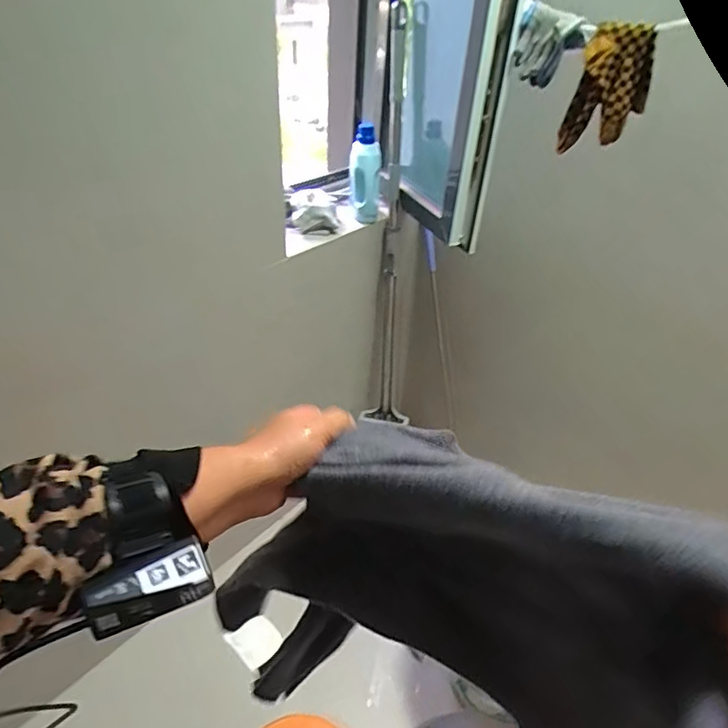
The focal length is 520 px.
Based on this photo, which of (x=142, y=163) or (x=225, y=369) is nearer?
(x=142, y=163)

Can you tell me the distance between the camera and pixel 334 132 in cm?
160.8

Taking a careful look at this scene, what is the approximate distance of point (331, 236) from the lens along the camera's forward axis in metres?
1.206

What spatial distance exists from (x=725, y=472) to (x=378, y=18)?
1309 mm

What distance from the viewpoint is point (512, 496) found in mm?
289

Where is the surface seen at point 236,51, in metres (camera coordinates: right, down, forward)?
(-0.134, -0.328, 0.539)

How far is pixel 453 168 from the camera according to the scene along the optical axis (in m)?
1.086

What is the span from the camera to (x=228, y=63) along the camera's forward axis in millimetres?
524

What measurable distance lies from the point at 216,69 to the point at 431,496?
1.470 ft

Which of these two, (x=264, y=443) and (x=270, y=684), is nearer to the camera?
(x=264, y=443)

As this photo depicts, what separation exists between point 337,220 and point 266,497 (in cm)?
94.4

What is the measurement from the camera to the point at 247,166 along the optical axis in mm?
756

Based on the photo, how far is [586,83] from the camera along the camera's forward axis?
0.818m

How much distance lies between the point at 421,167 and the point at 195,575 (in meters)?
1.230

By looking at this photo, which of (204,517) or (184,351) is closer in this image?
(204,517)

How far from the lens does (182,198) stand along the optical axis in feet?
2.496

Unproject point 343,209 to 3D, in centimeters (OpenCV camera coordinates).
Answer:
(-5.2, -37.9, 126.7)

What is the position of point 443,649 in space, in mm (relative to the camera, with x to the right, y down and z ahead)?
(56, 200, 366)

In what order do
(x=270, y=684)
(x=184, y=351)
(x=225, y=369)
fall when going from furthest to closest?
1. (x=225, y=369)
2. (x=184, y=351)
3. (x=270, y=684)

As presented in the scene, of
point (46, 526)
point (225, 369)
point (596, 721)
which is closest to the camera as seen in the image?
point (46, 526)

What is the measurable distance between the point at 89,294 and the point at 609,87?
94.3 cm

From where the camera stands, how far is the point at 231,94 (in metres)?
0.578

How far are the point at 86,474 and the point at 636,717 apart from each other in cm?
36.6
